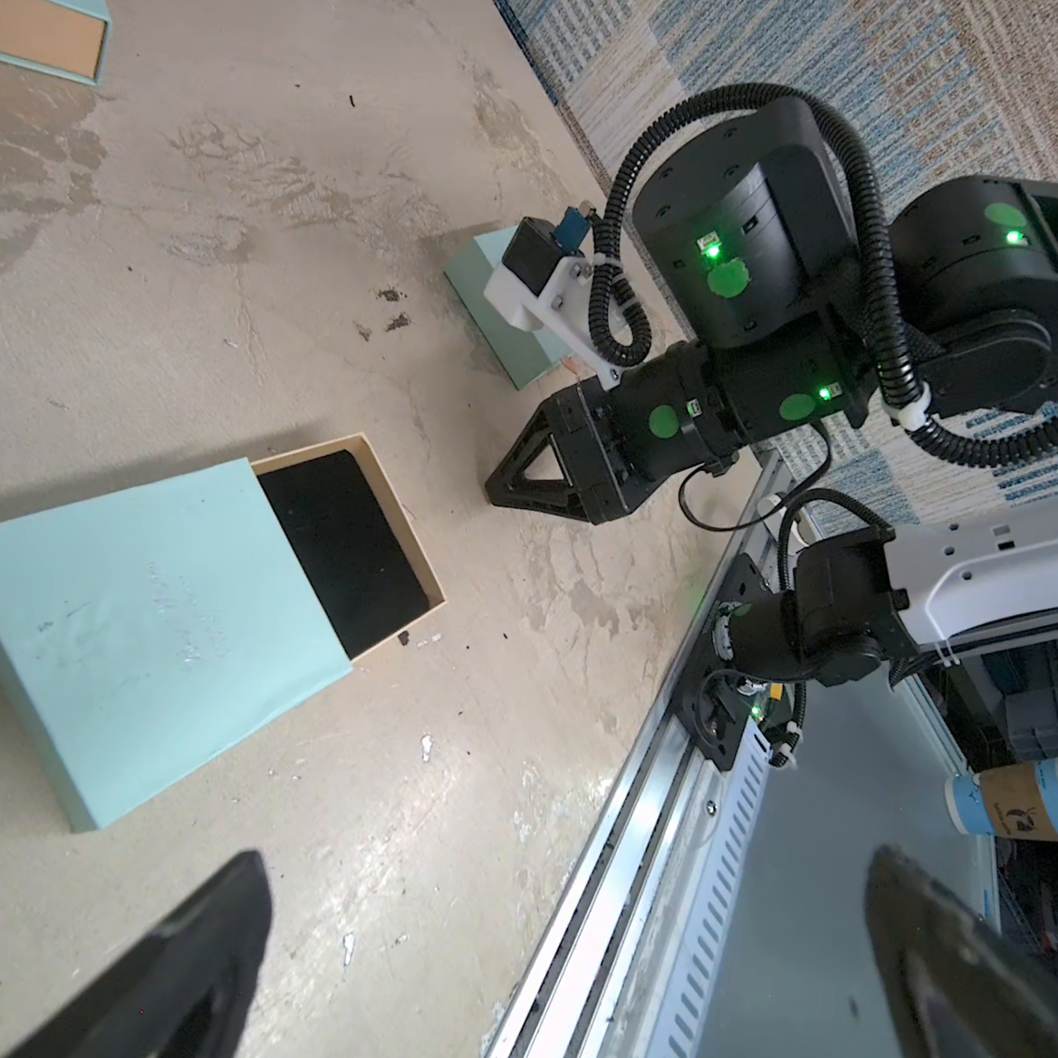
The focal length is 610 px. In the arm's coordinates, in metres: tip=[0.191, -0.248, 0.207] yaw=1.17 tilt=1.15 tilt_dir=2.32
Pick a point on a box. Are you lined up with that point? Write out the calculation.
Box: pixel (48, 35)
Going straight down, the gripper lands at: (213, 884)
Offset right in the picture ~ -0.151 m
Offset up in the picture ~ 0.294 m
Picture right, in the arm's axes = (cos(yaw), sin(yaw)) = (cos(1.17), sin(1.17)) = (0.390, 0.921)
Picture up, in the arm's axes = (-sin(yaw), cos(yaw)) = (-0.921, 0.390)
Move = offset right * picture right + offset up * picture up = -0.151 * (0.390, 0.921) + 0.294 * (-0.921, 0.390) = (-0.330, -0.024) m
Target = tip + move = (0.191, -0.248) + (-0.330, -0.024) = (-0.139, -0.272) m
Length of the move = sqrt((-0.330)**2 + (-0.024)**2) = 0.331 m
Lined up (within 0.02 m)? 0.331 >= 0.02, so no
